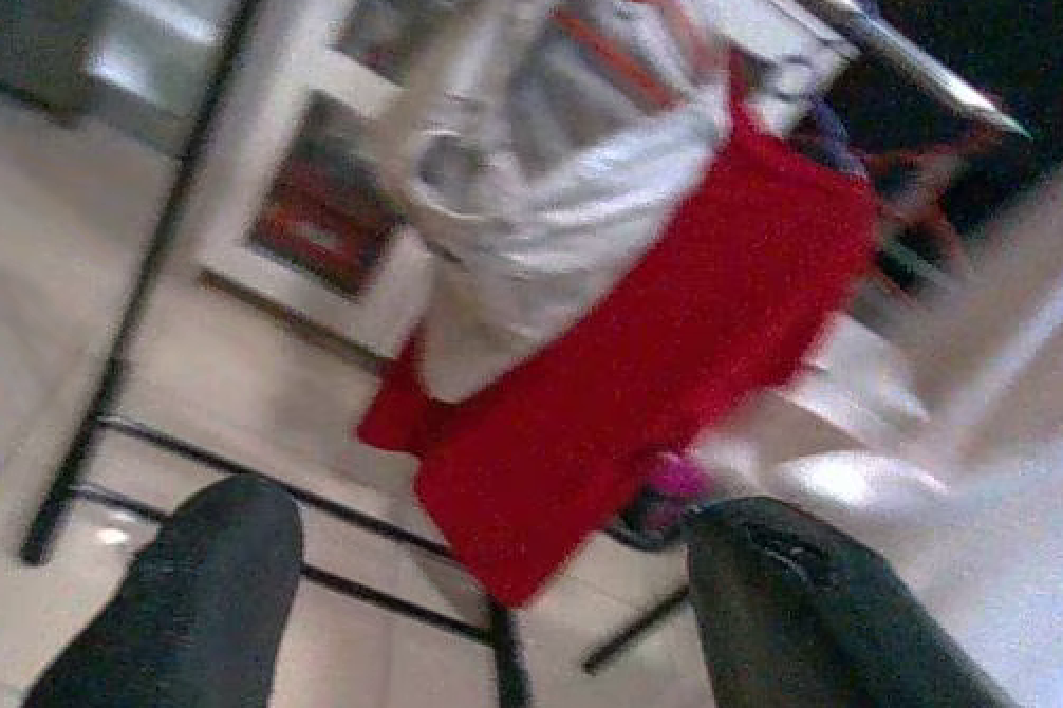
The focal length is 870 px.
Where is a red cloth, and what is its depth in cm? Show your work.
Pixel: (533, 459)
Edges: (425, 505), (824, 168)
Size in the image = √((824 - 425)² + (505 - 168)²) = 522 px
Actual size ≈ 58.2 cm
Distance from the camera = focal length · actual size / size in the image = 870 · 58.2 / 522 = 97.0 cm
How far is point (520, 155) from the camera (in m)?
0.847
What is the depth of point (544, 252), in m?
0.761
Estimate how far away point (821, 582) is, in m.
0.075
